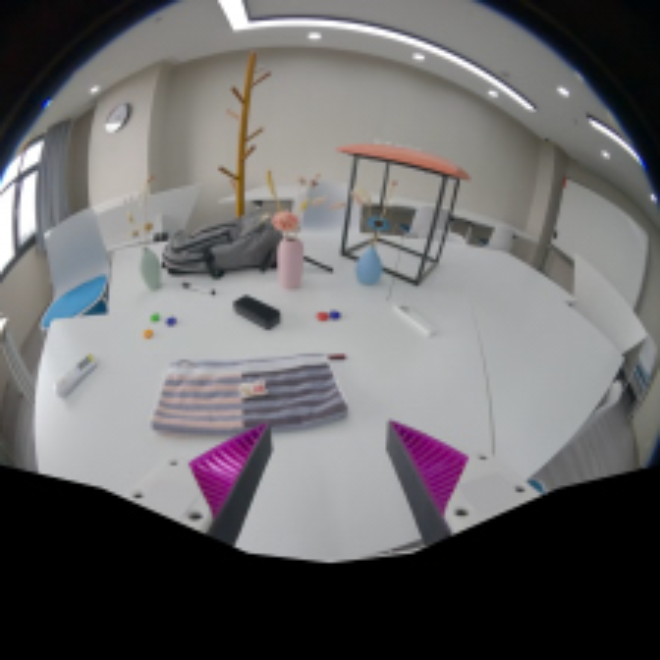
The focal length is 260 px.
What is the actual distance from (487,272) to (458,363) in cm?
87.0

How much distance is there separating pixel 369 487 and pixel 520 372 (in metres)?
0.542

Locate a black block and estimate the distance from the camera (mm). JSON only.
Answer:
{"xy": [260, 313], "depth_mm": 614}

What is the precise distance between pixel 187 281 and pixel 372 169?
2528 mm

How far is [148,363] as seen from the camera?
0.472 metres

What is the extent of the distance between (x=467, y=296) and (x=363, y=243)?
519 millimetres

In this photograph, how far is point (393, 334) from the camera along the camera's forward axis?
656mm

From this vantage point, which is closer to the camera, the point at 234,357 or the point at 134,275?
the point at 234,357

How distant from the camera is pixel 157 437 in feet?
1.136

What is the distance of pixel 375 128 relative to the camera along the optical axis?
2.142m

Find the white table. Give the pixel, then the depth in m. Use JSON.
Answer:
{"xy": [443, 355], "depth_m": 0.606}

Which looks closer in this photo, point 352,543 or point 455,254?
point 352,543

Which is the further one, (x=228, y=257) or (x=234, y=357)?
(x=228, y=257)

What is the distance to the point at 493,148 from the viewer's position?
89.21 inches

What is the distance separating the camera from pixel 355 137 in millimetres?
2202

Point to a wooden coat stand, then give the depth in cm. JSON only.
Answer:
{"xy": [246, 134], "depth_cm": 97.3}

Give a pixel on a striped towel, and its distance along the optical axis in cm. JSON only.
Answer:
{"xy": [248, 393], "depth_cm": 44.8}

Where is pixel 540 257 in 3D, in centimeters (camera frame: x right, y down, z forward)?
(369.2, -125.1, 322.5)

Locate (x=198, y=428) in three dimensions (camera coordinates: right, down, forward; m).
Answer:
(-0.218, 0.165, 0.364)

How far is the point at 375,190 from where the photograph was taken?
2.630m

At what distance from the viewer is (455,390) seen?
51.4cm
